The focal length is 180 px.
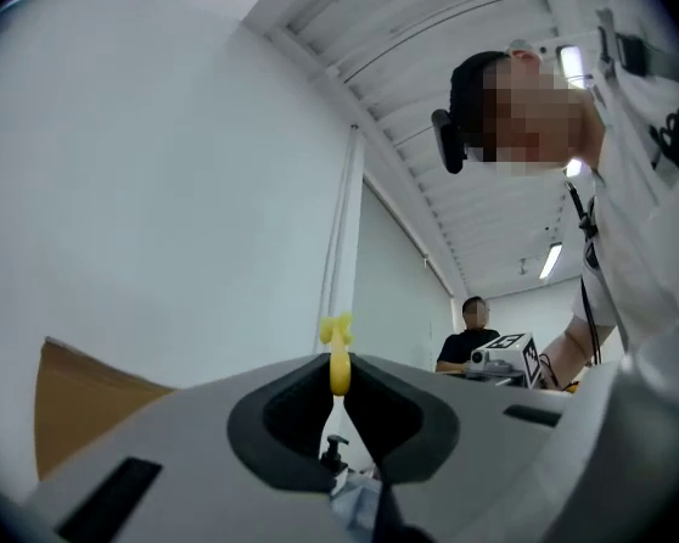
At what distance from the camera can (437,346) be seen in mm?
2226

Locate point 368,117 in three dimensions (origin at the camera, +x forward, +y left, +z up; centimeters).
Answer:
(126.0, -25.0, 129.0)

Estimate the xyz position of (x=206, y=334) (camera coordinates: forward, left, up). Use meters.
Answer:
(0.313, 0.269, -0.129)

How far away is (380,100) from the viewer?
1.207 meters

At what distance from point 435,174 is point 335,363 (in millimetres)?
2297

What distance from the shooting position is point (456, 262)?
3.203 metres

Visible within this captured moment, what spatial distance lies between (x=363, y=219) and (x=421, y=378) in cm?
141.3

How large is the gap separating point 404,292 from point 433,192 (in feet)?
4.302

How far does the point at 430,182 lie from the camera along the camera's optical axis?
188.1cm

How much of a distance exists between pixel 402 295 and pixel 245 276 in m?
1.483

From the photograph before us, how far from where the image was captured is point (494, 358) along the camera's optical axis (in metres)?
0.211

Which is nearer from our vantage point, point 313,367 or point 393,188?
point 313,367

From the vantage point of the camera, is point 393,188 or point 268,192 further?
point 393,188

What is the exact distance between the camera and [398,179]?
1645 millimetres

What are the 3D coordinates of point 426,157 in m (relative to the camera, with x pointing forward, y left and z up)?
(1.632, -0.914, 1.178)

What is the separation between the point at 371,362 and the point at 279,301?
418 mm

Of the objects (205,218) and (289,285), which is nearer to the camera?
(205,218)

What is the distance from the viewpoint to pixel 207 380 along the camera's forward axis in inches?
11.32

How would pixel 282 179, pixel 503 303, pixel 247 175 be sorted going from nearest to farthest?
1. pixel 247 175
2. pixel 282 179
3. pixel 503 303

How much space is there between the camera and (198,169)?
35.7 cm

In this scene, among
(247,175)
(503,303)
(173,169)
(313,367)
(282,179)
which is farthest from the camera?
(503,303)

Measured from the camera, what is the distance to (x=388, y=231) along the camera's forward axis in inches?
69.07

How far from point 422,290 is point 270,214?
210.4cm
